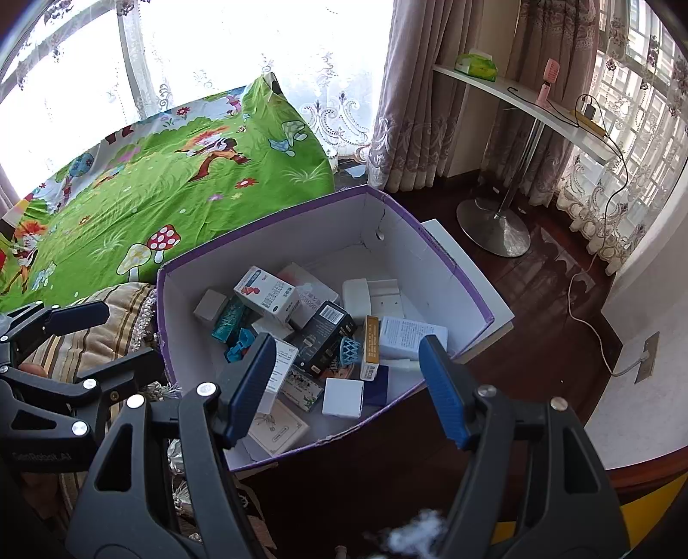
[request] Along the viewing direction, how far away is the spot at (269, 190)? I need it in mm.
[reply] 355 millimeters.
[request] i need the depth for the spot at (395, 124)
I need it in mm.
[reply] 903 millimeters.
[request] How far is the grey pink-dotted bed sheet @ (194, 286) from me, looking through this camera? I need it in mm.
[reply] Can't see any grey pink-dotted bed sheet.
